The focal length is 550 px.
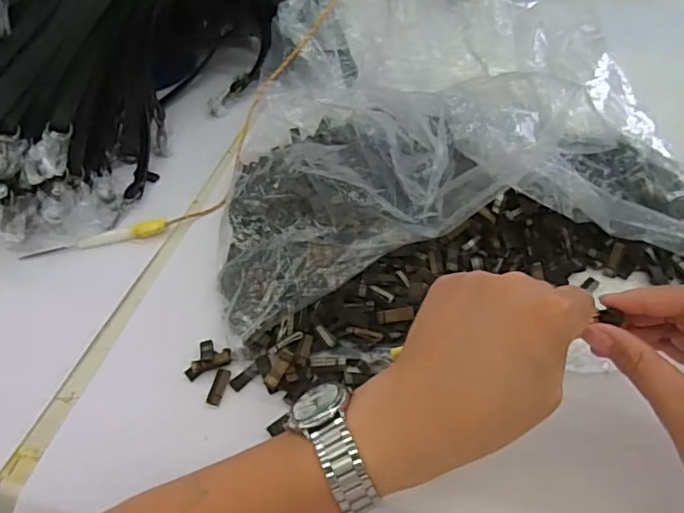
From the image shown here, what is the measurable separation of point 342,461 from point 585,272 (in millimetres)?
293

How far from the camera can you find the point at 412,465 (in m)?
0.284

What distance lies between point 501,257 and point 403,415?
0.218 metres

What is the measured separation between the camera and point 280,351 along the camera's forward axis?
0.408 metres

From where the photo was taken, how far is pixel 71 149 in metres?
0.488

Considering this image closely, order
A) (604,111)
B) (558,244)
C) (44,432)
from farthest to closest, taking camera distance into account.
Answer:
(604,111) > (558,244) > (44,432)

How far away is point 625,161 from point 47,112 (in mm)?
499

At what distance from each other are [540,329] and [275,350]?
0.203 m

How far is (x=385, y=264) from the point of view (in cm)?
45.2

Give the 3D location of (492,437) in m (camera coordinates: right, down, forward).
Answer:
(0.077, 0.093, 0.281)

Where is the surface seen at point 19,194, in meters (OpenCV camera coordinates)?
(-0.286, -0.055, 0.479)

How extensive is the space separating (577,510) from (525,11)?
0.408 meters

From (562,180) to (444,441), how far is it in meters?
0.242

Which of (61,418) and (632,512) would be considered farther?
(61,418)

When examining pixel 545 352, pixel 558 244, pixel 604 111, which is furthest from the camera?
pixel 604 111

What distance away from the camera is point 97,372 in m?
0.417

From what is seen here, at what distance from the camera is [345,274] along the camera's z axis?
0.435 metres

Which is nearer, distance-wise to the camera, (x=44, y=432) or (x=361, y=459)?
(x=361, y=459)

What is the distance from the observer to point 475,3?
0.490 m

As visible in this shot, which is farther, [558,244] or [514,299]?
[558,244]

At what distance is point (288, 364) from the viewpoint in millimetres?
403

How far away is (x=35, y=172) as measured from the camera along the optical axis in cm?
47.0

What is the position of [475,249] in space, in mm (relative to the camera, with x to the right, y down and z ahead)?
(111, -5, 458)
